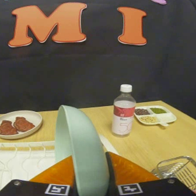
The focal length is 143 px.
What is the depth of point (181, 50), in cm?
61.8
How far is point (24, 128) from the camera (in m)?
0.423
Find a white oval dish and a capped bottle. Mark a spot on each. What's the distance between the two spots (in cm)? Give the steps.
White oval dish: pixel (16, 123), depth ~ 44.1 cm
Capped bottle: pixel (123, 111), depth ~ 38.1 cm
Gap across the image ~ 34.4 cm
Depth gap = 44.1 - 38.1 = 6.0 cm
Total distance = sqrt(gap across the image**2 + depth gap**2) = sqrt(34.4**2 + 6.0**2) = 34.9 cm
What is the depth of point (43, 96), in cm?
63.2
